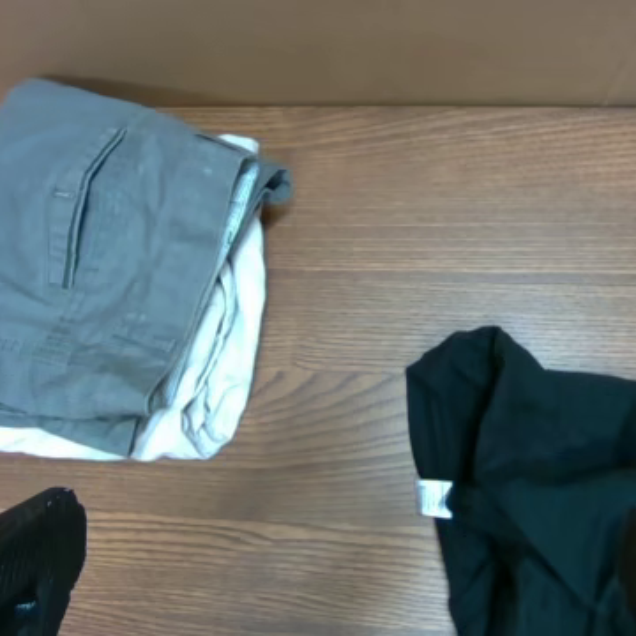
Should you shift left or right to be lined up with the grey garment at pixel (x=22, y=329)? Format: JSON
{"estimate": "left"}

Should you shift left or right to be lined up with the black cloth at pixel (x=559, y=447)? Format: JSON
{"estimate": "right"}

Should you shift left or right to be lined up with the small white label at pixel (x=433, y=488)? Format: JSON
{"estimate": "right"}

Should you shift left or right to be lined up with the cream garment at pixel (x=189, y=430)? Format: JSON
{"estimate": "left"}

